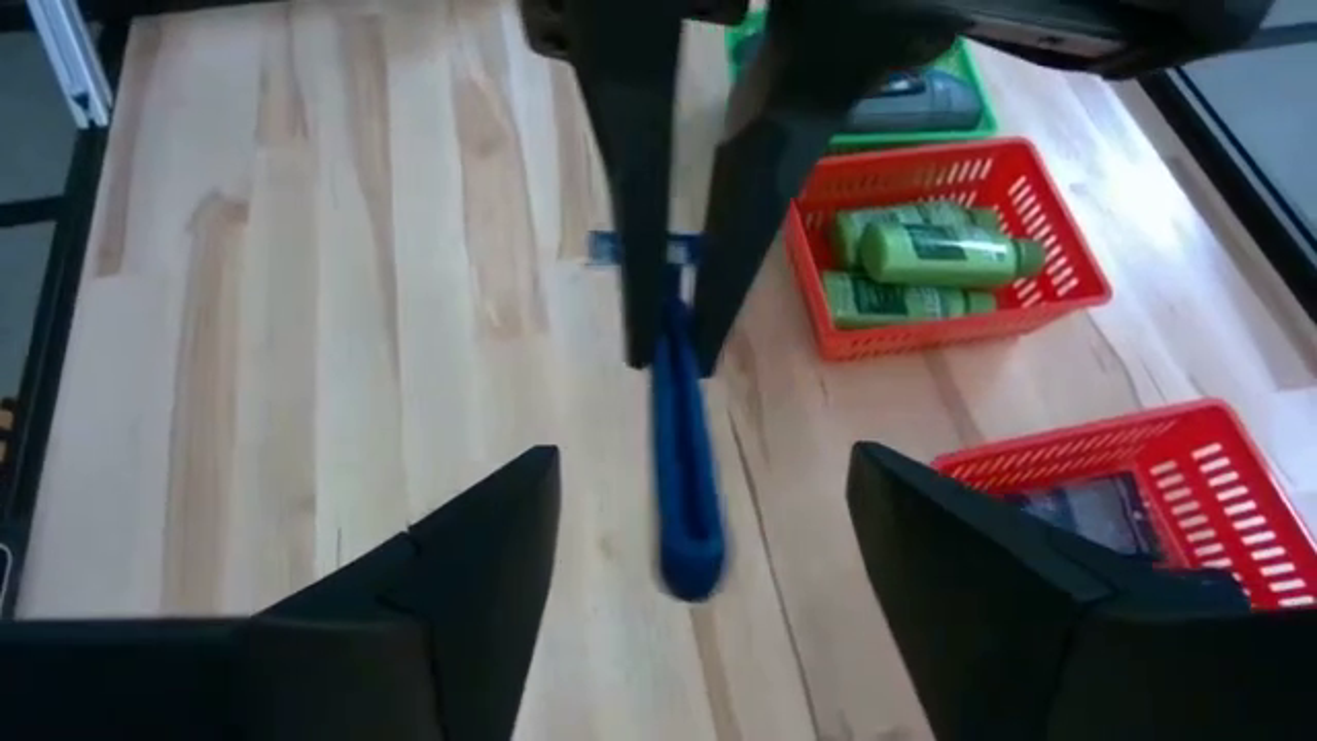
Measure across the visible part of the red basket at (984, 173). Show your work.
Real size: about 15.5 cm
Edge pixels: (795, 265), (1072, 223)
Size in the image = sqrt((1072 - 795)^2 + (265 - 223)^2) = 280 px
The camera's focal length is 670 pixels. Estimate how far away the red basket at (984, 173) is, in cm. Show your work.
Depth = focal length * real size / size in the image = 670 * 15.5 / 280 = 37.1 cm
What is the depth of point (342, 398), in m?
0.37
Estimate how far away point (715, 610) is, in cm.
32.5
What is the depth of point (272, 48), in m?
0.49
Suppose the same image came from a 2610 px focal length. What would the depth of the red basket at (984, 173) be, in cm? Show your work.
Depth = focal length * real size / size in the image = 2610 * 15.5 / 280 = 144.5 cm
